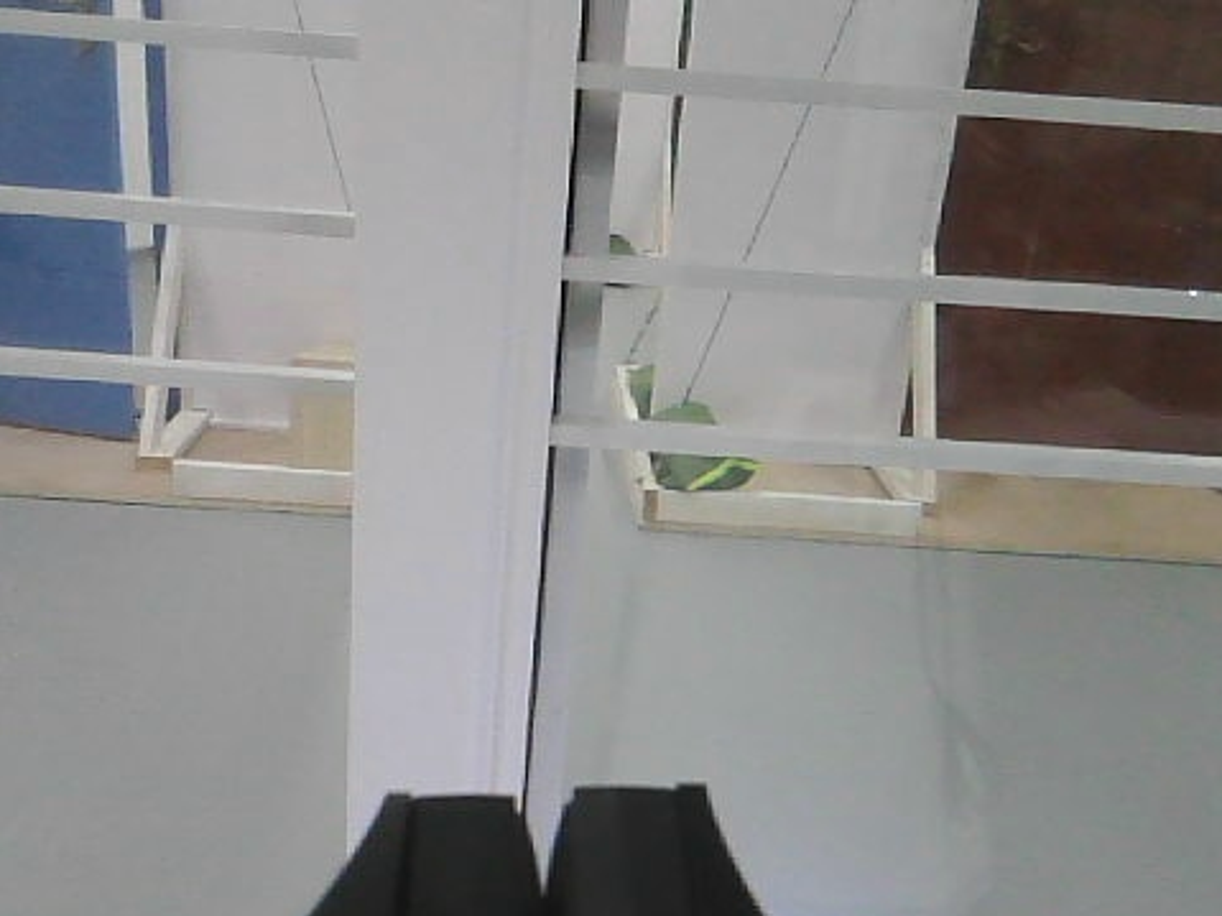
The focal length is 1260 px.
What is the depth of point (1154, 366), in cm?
49.8
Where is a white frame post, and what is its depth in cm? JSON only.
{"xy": [440, 435], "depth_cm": 48.8}
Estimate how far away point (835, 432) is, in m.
0.503
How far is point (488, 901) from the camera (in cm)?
9.7
